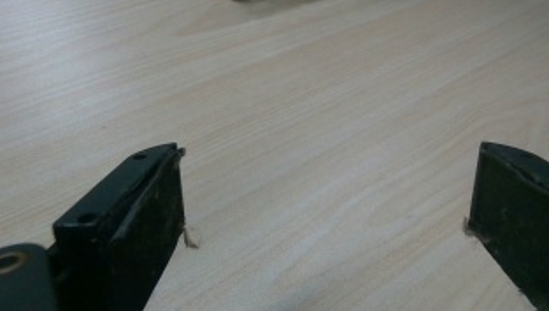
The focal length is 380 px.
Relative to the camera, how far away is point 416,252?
157mm

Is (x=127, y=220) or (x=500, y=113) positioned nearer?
(x=127, y=220)

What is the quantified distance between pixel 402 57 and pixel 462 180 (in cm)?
10.1

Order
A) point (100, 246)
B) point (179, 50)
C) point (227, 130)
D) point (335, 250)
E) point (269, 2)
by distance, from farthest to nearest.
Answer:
point (269, 2) > point (179, 50) > point (227, 130) > point (335, 250) > point (100, 246)

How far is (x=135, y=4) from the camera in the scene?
27.5 centimetres

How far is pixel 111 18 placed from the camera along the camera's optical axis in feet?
0.86

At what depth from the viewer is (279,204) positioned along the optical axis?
0.559ft

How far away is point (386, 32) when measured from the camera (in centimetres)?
26.6

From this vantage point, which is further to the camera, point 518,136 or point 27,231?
point 518,136

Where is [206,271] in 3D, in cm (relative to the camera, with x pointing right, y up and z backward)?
(-2.6, -4.4, -15.0)

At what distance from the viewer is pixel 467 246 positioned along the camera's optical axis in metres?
0.16

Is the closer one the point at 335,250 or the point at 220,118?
the point at 335,250

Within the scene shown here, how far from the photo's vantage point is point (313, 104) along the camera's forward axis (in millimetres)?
213

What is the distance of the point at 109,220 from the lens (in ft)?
0.23

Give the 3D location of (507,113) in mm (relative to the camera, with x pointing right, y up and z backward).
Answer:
(138, 25, -214)

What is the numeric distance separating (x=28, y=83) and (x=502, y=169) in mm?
234

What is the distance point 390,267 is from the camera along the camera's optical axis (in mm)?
152

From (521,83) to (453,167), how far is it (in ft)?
0.33

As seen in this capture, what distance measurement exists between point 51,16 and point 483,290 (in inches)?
11.71

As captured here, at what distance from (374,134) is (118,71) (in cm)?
15.2

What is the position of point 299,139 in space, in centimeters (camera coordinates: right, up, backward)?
(1.3, 0.8, -19.5)

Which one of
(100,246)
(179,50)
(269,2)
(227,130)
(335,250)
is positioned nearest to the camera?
(100,246)

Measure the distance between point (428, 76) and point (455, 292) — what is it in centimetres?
13.9
